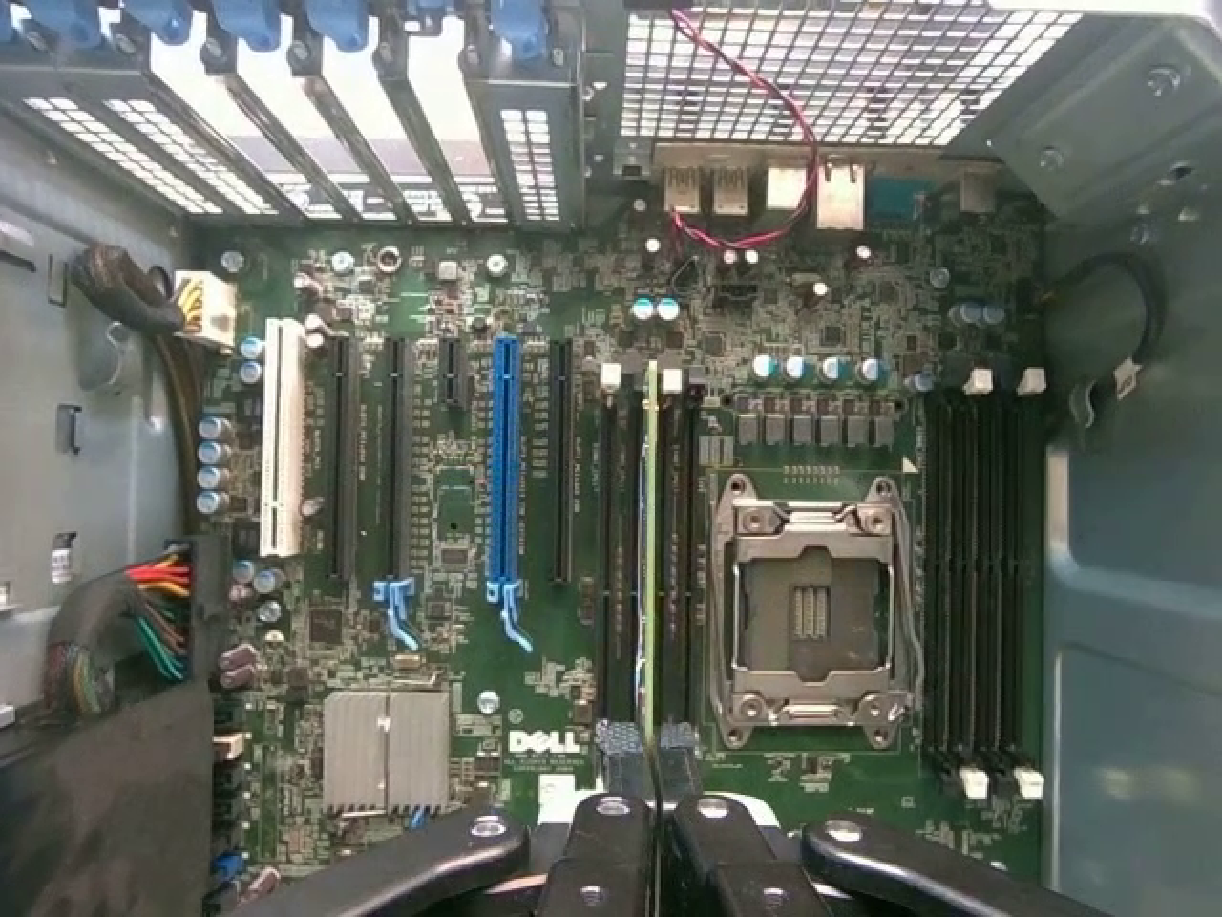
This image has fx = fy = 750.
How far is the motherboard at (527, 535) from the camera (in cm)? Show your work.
True size ≈ 31.0 cm
Edges: (230, 535), (1037, 535)
Size in pixels = 1037 - 230 = 807 px
Depth = focal length × true size / size in pixels = 750 × 31.0 / 807 = 28.8 cm
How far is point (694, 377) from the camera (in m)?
0.273
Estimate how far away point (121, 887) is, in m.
0.210
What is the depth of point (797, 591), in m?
0.286
